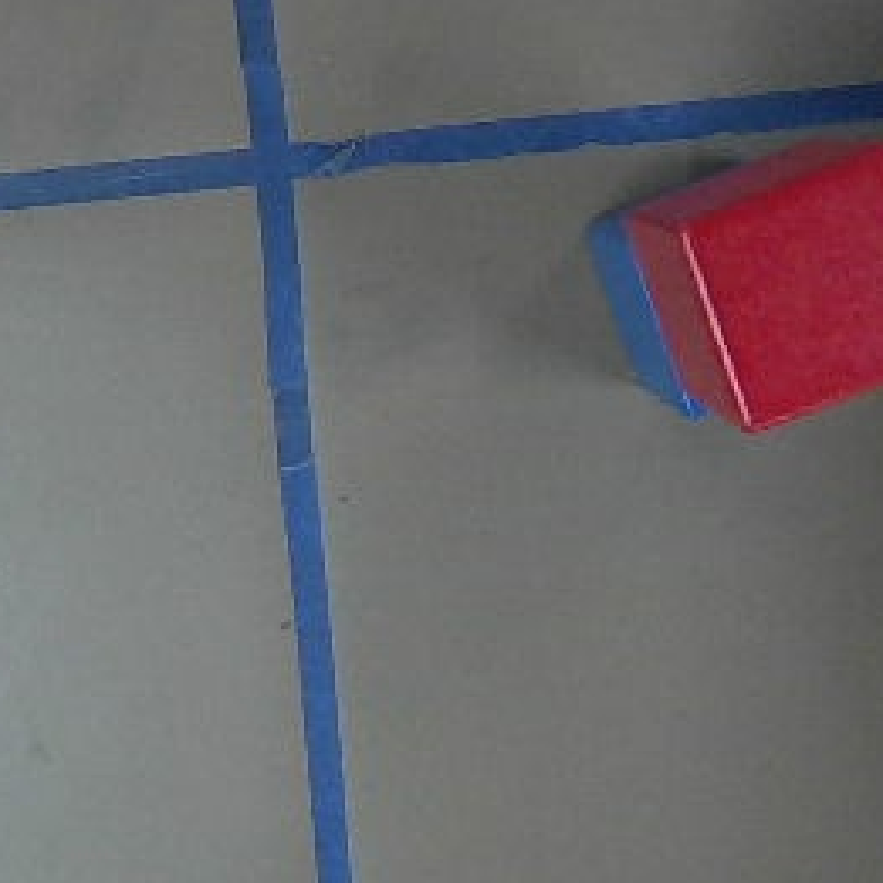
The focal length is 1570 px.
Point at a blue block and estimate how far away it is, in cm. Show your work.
Position in the image: (607, 238)
Opposite edges: (598, 220), (678, 410)
Span in pixels = √((678 − 598)² + (410 − 220)²) = 206 px
Physical span ≈ 5.5 cm
Depth = focal length × physical span / span in pixels = 1570 × 5.5 / 206 = 41.9 cm
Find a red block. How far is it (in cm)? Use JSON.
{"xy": [786, 272], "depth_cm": 34.2}
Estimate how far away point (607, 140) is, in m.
0.43
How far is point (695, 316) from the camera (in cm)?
35.1
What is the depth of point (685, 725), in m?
0.46
